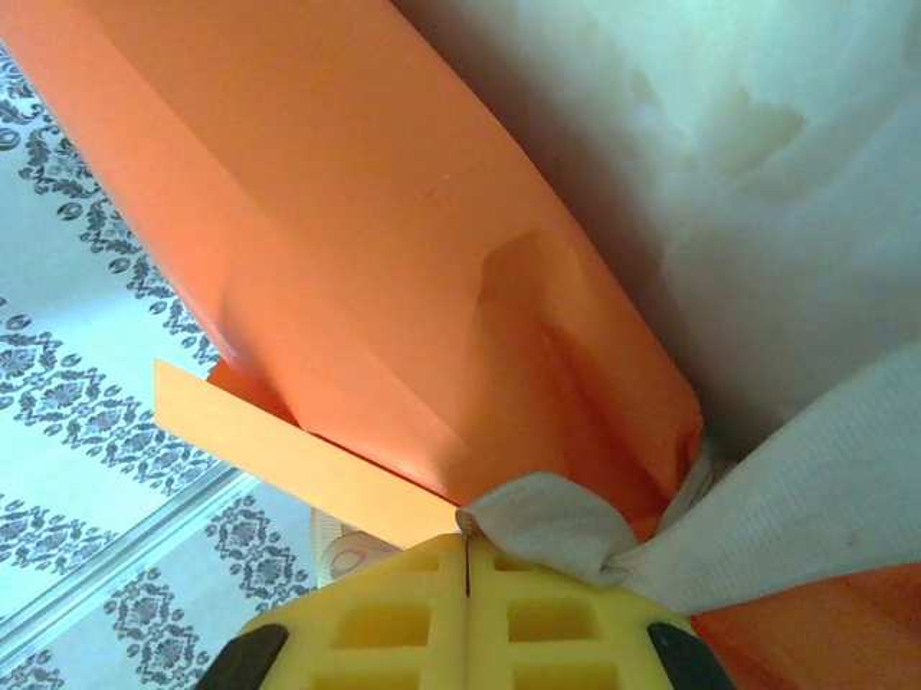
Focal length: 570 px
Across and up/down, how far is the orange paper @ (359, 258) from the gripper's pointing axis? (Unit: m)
Left: 0.015 meters and up: 0.050 meters.
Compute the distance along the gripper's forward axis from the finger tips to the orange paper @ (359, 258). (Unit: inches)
0.3 inches.
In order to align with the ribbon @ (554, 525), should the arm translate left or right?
Right.
